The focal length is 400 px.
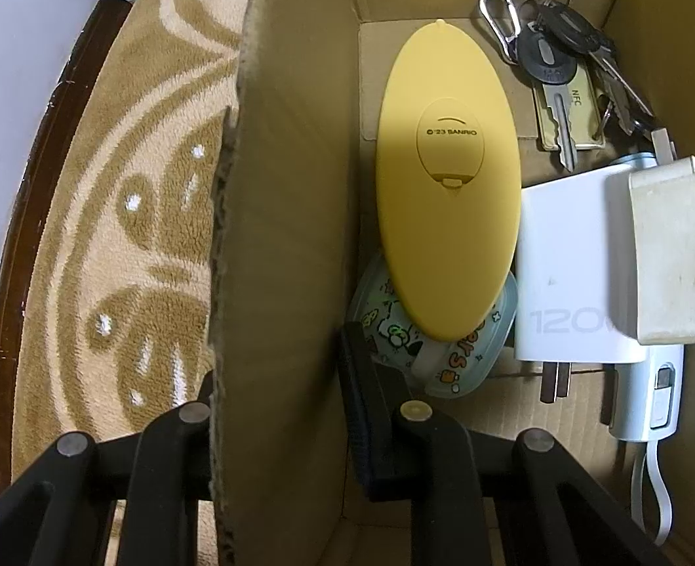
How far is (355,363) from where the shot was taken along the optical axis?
10.3 cm

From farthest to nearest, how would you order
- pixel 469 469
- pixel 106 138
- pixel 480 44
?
pixel 106 138, pixel 480 44, pixel 469 469

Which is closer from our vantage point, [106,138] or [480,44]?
[480,44]

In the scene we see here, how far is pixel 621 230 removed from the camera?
0.103 metres

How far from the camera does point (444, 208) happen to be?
0.430ft

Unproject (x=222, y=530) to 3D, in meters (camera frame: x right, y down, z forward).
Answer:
(-0.020, 0.045, 0.059)

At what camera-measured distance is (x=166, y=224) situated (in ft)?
0.676

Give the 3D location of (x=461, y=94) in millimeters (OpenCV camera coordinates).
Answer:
(45, -70, 139)

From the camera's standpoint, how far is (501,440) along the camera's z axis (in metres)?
0.080

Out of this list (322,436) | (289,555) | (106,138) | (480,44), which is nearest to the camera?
(289,555)

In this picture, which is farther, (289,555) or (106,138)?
(106,138)

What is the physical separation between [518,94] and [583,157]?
0.040m

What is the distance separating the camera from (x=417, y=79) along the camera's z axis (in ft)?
0.478

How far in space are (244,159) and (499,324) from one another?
0.100 meters

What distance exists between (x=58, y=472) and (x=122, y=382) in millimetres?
166

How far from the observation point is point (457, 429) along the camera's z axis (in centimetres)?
7.7

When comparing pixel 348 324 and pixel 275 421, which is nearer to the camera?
pixel 275 421

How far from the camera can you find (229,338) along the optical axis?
6.3 cm

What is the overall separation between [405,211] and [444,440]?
8.1 centimetres

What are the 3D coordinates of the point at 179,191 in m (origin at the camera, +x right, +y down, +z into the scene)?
(-0.093, -0.050, 0.207)

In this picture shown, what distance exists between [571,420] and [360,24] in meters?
0.203

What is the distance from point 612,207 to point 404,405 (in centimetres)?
8.7

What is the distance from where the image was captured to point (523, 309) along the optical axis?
13.2 cm
